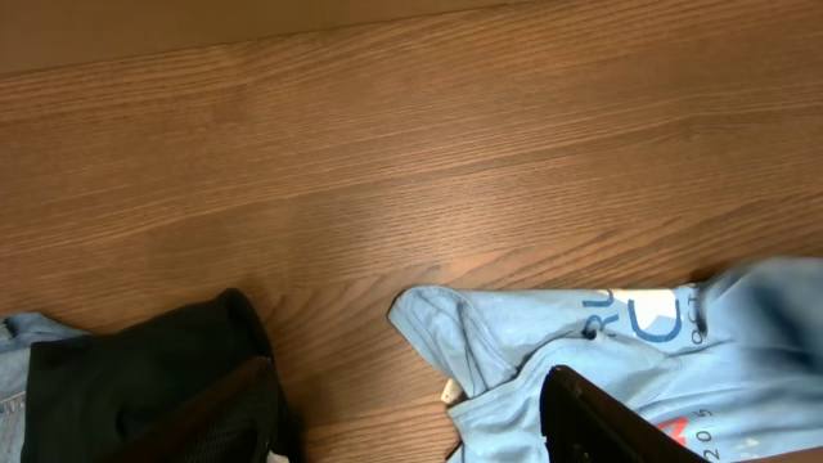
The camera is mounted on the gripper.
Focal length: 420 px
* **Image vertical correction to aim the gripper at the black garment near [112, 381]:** down
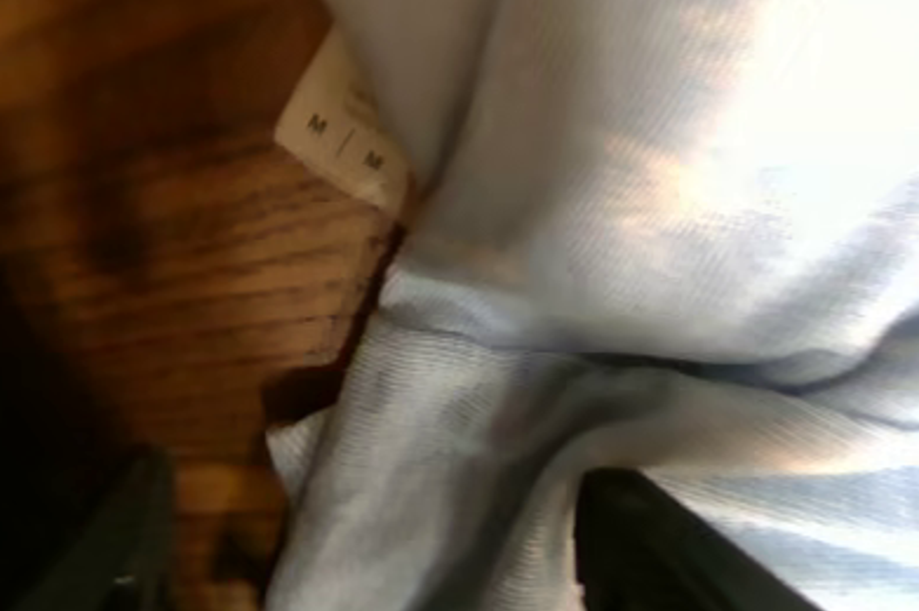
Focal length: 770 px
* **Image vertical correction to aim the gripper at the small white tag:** up
